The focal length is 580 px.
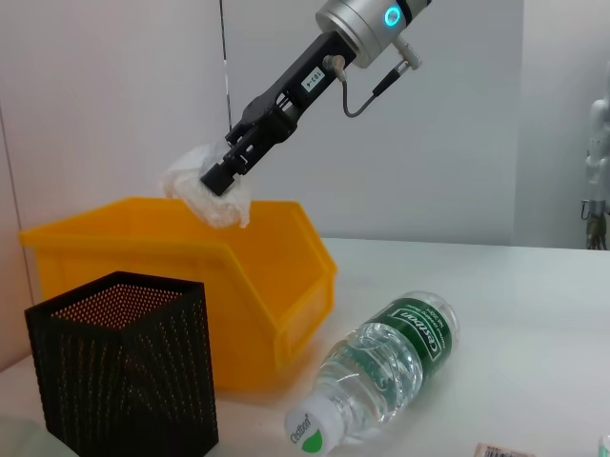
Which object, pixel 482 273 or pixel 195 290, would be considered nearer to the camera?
pixel 195 290

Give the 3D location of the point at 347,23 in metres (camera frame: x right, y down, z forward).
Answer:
(0.039, -0.165, 0.462)

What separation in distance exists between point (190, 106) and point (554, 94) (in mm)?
1950

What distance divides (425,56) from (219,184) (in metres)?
0.402

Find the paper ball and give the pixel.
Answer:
(202, 189)

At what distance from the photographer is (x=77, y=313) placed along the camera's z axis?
346 mm

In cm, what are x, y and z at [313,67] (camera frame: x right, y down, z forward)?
(1.2, -13.3, 47.0)

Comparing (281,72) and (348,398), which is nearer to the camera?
(348,398)

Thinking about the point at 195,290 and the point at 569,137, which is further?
the point at 569,137

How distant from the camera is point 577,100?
7.453 ft

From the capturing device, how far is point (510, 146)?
75.4 centimetres

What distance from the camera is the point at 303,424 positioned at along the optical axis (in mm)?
327

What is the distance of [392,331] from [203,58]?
0.529 m

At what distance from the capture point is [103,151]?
0.607 metres

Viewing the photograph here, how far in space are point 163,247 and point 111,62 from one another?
29.6 centimetres

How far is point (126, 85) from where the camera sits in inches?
25.04

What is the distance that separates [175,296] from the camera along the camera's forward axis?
356 millimetres

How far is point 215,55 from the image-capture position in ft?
2.676
